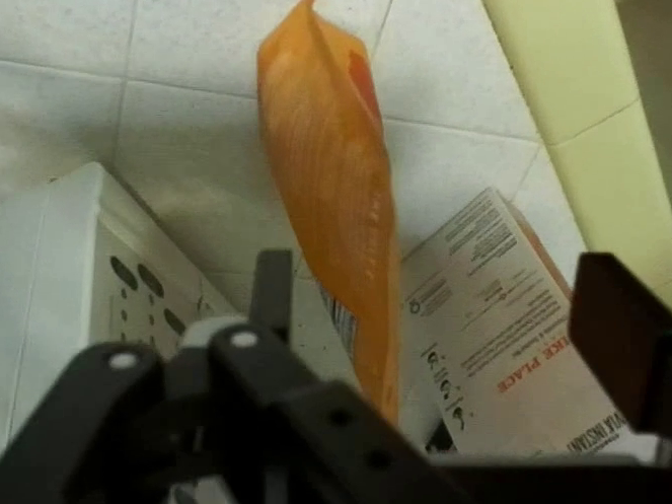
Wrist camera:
How far does the camera sit from the carton at x=504, y=338?
Answer: about 14.2 in
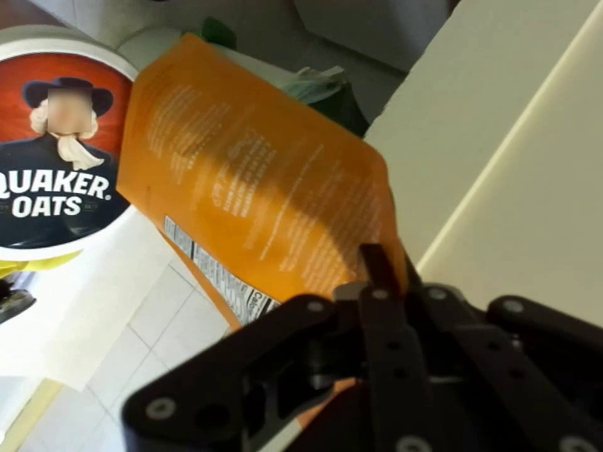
How far does the camera sit from the packet at x=248, y=169?
Answer: about 7.5 in
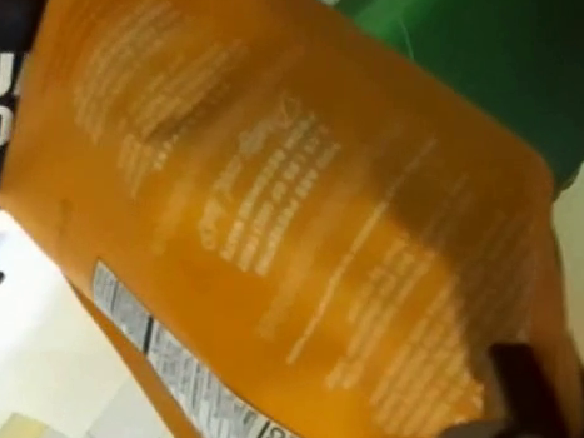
How far does the camera sit from point x=515, y=288?
Answer: about 6.6 in
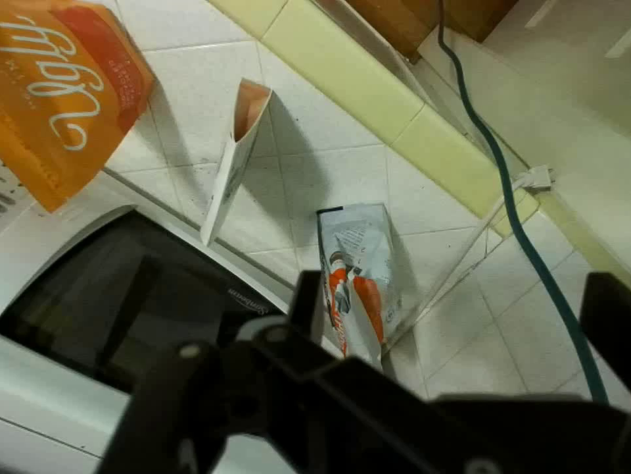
How far does the camera sit from the orange packet at x=46, y=93?
Answer: about 13.2 in
